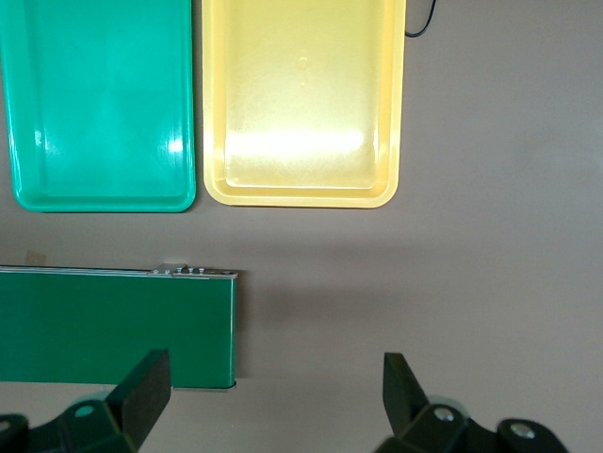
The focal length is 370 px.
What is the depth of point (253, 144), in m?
0.516
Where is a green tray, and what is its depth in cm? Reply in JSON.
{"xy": [97, 71], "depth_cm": 50.4}
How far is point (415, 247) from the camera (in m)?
0.532
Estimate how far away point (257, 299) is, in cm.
54.1
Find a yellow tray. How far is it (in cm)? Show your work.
Position in the image: (302, 75)
Endpoints: (203, 103), (400, 103)
Size in pixels = 400 - 203 = 197 px
Real size ≈ 26.5 cm
Distance = focal length * real size / size in pixels = 370 * 26.5 / 197 = 49.8 cm
